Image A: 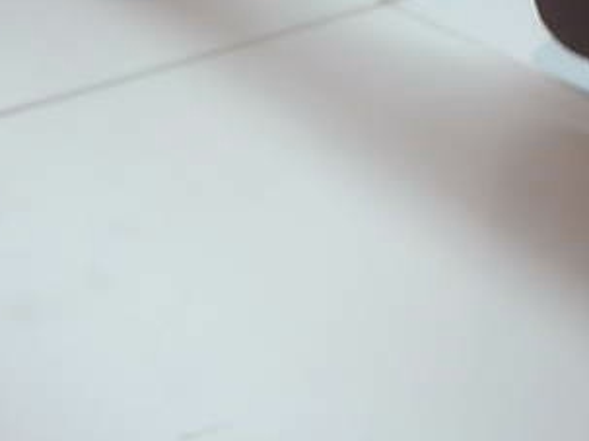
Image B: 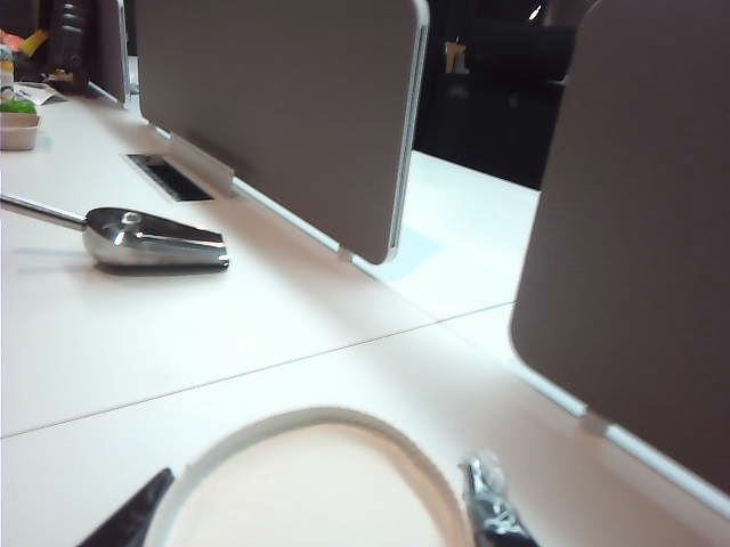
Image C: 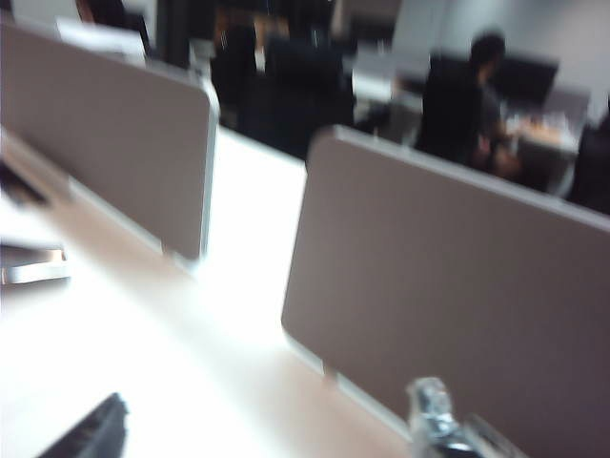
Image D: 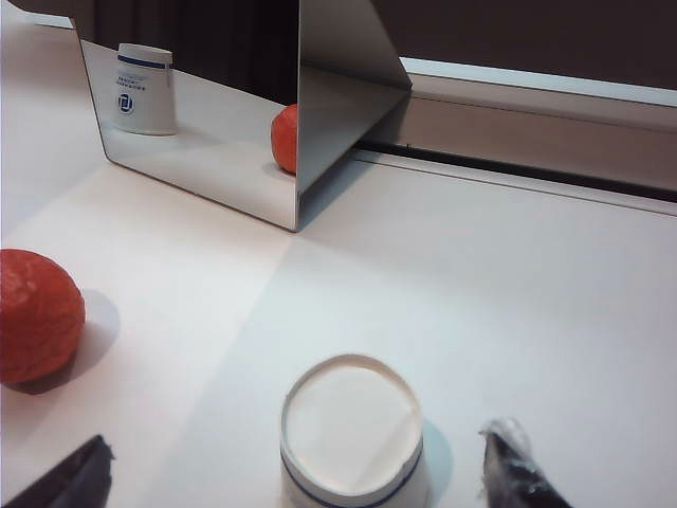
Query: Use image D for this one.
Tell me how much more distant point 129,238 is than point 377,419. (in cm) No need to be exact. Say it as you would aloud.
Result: Eighteen centimetres.
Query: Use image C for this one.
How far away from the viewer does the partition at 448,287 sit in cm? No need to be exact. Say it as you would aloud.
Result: Forty-four centimetres.
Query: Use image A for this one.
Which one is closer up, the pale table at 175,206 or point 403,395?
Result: Point 403,395.
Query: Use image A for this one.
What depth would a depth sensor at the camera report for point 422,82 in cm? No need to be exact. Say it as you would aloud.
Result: Forty-three centimetres.
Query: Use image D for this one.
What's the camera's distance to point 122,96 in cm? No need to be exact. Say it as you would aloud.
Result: Thirty-eight centimetres.
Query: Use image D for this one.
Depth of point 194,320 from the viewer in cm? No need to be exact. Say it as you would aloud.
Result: Thirty-one centimetres.
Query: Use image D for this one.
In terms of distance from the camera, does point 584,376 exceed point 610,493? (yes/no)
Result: Yes.
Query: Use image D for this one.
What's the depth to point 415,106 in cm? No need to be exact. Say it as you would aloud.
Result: Forty-seven centimetres.
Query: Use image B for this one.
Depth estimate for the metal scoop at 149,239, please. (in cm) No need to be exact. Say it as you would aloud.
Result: Sixty-two centimetres.
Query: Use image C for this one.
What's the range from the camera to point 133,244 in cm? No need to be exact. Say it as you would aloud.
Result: Eighty-five centimetres.
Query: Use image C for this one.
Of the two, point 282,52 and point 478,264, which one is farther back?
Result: Point 282,52.
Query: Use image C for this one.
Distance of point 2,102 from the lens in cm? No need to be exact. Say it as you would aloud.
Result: One hundred eighteen centimetres.
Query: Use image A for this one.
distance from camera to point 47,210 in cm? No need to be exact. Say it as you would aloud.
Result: Thirty-two centimetres.
